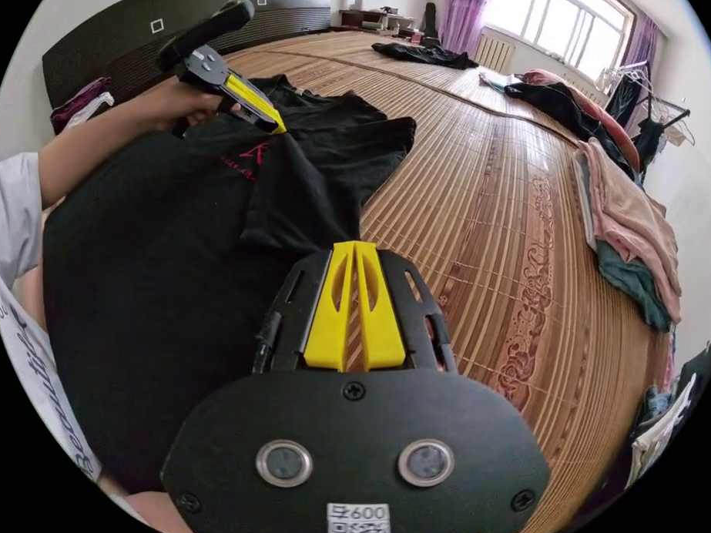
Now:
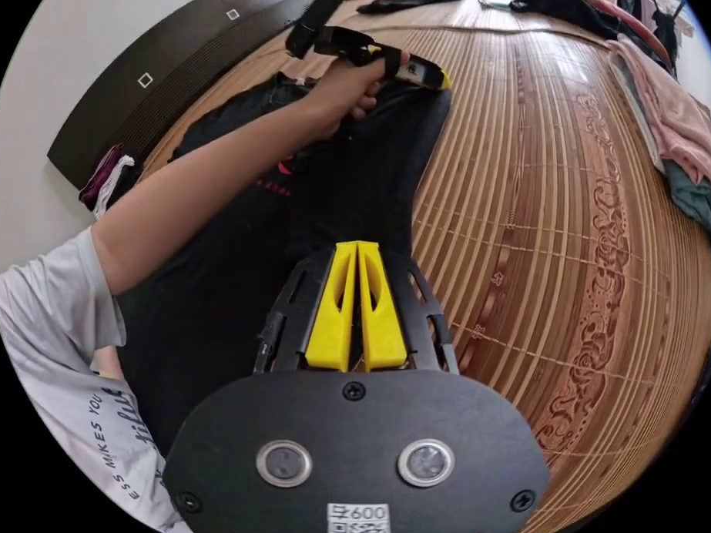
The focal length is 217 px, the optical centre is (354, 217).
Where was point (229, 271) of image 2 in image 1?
[195, 243]
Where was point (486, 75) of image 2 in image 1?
[465, 143]
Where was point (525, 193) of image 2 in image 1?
[473, 242]
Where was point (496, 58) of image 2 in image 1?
[477, 131]
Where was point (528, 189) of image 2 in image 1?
[476, 239]
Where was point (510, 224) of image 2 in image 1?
[458, 262]
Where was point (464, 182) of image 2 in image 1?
[428, 222]
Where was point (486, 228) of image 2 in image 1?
[438, 261]
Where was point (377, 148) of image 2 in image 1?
[364, 175]
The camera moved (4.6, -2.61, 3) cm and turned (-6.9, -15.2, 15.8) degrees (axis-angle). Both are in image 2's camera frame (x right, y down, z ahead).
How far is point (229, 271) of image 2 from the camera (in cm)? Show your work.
In image 1: (195, 243)
Lens distortion: too large to triangulate
Depth by eye ≈ 28.2 cm
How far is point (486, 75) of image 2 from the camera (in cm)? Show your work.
In image 1: (465, 143)
Lens distortion: too large to triangulate
Depth by eye ≈ 30.7 cm
